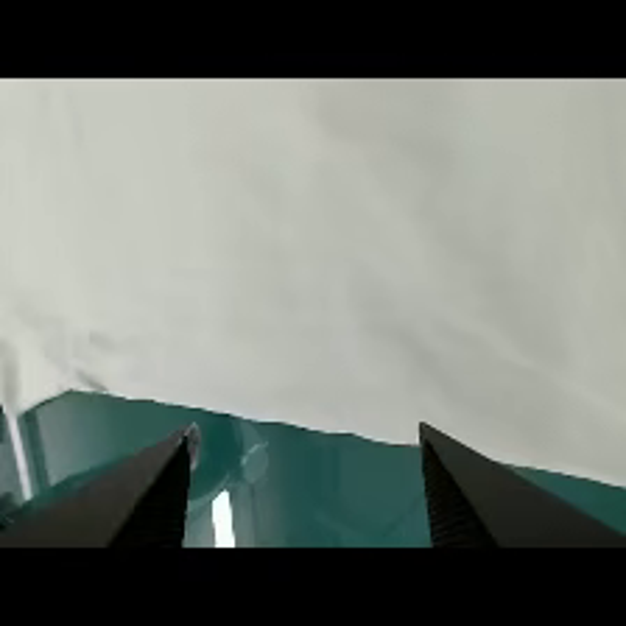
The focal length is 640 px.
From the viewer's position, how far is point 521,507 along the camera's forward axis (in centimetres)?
12.2

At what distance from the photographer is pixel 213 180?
0.327 meters

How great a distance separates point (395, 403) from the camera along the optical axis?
28.8cm

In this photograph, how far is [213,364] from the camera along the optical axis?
371 mm

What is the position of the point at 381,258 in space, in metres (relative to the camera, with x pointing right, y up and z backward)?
(0.046, 0.038, -0.271)

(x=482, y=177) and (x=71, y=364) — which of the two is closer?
(x=482, y=177)

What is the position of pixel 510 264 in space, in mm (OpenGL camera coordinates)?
(87, 31, -235)

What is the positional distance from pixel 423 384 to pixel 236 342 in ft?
0.378

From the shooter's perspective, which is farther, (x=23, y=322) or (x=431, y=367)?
(x=23, y=322)

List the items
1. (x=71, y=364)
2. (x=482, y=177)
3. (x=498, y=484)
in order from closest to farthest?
(x=498, y=484), (x=482, y=177), (x=71, y=364)

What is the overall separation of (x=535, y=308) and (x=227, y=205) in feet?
0.525

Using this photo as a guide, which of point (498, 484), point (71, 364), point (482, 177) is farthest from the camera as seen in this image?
point (71, 364)

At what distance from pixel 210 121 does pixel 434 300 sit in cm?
14.4

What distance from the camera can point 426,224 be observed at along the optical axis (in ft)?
0.832

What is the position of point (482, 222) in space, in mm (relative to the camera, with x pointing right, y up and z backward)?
(78, 47, -237)

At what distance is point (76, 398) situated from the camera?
0.528 metres

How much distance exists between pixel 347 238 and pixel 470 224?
57 mm

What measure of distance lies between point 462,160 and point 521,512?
15.5cm

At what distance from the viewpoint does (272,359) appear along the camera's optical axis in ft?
1.099

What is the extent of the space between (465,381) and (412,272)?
4.9 cm

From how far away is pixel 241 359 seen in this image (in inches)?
13.86

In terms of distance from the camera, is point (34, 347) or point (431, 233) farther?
point (34, 347)

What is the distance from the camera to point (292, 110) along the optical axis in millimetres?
281
